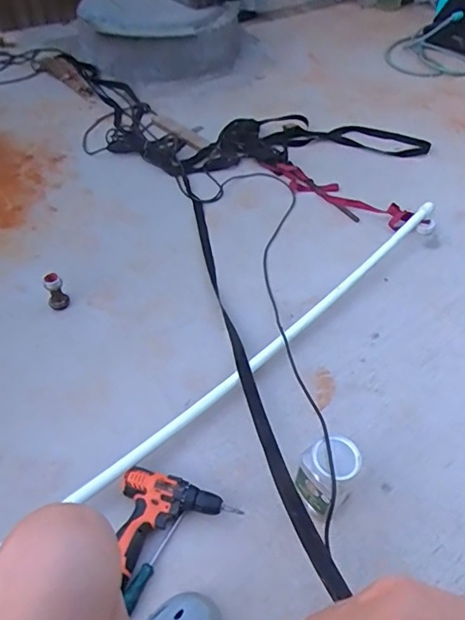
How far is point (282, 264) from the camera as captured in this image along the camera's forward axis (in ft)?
4.271

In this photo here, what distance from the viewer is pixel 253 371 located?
103.4 cm

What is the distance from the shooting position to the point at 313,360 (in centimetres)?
108.9

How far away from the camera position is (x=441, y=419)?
1016 millimetres

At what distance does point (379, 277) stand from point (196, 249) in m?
0.477

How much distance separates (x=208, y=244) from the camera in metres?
1.337

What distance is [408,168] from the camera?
62.97 inches

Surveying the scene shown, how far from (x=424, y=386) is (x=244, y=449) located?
429 millimetres

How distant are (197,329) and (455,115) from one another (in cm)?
145.0

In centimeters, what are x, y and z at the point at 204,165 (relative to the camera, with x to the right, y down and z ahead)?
(-9.0, -47.2, 159.5)

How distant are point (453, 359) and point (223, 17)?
5.645 ft

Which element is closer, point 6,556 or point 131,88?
point 6,556

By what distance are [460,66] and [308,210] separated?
54.47 inches

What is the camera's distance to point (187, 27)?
6.093 ft

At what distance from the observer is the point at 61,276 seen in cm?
113.5

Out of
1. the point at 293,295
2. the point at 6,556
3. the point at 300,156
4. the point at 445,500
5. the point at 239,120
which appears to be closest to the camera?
the point at 6,556

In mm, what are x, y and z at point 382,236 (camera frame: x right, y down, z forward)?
(418, -206, 1367)

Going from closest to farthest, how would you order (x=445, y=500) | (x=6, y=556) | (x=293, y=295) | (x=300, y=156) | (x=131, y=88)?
(x=6, y=556) < (x=445, y=500) < (x=293, y=295) < (x=300, y=156) < (x=131, y=88)

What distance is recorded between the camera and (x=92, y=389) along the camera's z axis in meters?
1.041

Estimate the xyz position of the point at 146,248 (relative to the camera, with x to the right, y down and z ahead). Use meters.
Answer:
(-0.213, -0.151, 1.213)

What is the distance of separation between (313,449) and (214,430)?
22.0 centimetres

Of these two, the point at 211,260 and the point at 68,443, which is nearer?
the point at 68,443

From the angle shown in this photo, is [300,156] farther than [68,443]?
Yes
